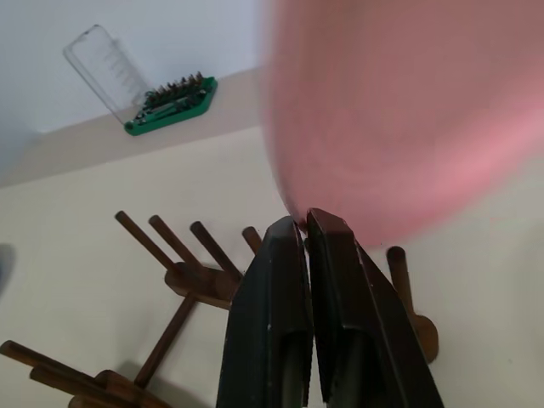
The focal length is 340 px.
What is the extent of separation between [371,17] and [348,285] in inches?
4.04

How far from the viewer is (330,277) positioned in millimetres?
68

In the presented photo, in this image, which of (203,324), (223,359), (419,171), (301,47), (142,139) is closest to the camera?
(223,359)

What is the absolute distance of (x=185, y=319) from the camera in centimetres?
27.2

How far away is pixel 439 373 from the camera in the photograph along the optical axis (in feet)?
0.59

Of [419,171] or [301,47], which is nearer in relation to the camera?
[301,47]

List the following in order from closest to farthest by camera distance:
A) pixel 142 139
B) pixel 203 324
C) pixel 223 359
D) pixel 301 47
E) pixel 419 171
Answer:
pixel 223 359 → pixel 301 47 → pixel 419 171 → pixel 203 324 → pixel 142 139

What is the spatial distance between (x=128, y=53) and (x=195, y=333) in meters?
0.61

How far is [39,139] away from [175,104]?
1.516 feet

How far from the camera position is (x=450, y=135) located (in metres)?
0.15

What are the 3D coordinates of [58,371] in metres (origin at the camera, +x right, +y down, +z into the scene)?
(-0.107, 0.086, 0.171)

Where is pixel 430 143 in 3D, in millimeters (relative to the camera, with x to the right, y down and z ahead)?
(74, -28, 152)

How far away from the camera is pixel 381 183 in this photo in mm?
145

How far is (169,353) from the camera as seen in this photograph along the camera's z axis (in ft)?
0.84

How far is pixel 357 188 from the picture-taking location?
0.14 meters

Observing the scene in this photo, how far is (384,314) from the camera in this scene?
6.3 cm

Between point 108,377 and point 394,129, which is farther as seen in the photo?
point 108,377

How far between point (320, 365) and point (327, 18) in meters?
0.11

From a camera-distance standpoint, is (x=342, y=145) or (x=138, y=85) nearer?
(x=342, y=145)

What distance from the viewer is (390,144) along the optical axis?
14.1 cm

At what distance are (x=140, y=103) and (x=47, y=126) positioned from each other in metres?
0.30

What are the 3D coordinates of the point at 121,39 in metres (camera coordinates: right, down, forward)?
(-0.283, -0.319, 0.644)

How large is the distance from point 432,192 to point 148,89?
69.2cm
